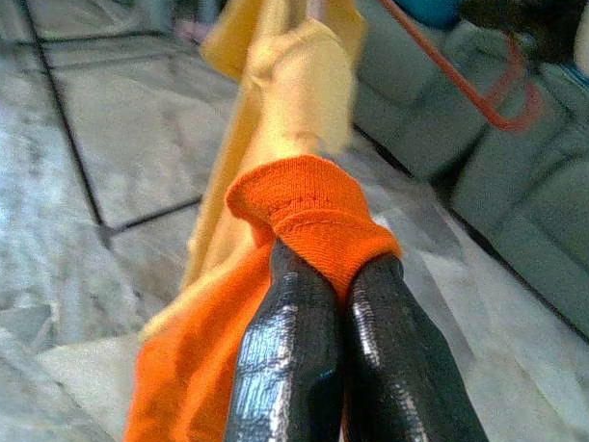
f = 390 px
Given pixel column 134, row 273 and pixel column 21, row 369, return the one farther from the camera.
Pixel column 134, row 273.

Given pixel column 78, row 169 and pixel column 353, row 229, return the one farther from the camera.
Pixel column 78, row 169.

i need the depth for pixel column 56, row 331
In mm, please.
778 millimeters.

Say the depth of pixel column 70, row 251. In mm, please.
875 millimeters.

